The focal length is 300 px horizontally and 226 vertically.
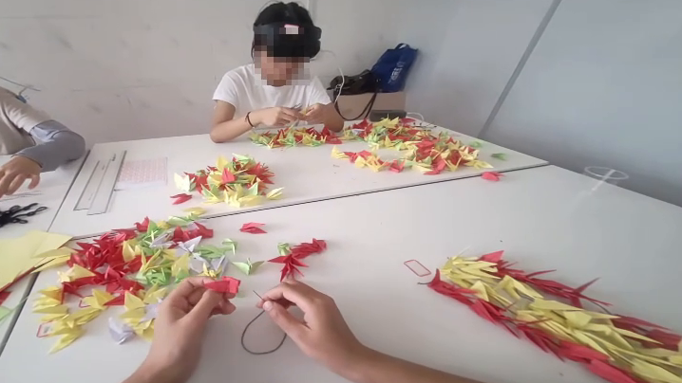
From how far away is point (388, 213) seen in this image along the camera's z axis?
2.165ft

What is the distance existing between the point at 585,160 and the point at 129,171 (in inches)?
85.43

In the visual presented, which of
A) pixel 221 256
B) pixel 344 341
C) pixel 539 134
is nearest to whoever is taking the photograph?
pixel 344 341

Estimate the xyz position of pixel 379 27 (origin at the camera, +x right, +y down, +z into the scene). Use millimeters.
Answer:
(217, -1348, 1960)

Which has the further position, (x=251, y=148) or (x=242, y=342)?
(x=251, y=148)

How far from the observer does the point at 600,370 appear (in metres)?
0.397

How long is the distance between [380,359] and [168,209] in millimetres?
484

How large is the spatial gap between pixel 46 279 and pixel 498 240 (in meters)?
0.756

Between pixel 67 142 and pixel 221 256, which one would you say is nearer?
pixel 221 256

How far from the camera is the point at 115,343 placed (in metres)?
0.303

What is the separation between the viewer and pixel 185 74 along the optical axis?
5.326 feet

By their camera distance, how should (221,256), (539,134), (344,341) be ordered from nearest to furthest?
(344,341)
(221,256)
(539,134)

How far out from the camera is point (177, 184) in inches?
24.82

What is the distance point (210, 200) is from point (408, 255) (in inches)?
15.94

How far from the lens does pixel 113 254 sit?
1.348 feet

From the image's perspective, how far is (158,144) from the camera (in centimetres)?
88.9

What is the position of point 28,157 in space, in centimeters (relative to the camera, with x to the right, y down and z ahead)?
(-69.3, -10.2, 53.1)

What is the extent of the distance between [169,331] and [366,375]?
20.1 centimetres

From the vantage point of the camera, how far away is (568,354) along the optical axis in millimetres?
413

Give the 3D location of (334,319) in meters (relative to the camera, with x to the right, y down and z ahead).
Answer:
(-0.010, 0.181, 0.327)

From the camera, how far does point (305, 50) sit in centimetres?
79.4

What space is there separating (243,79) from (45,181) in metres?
0.696
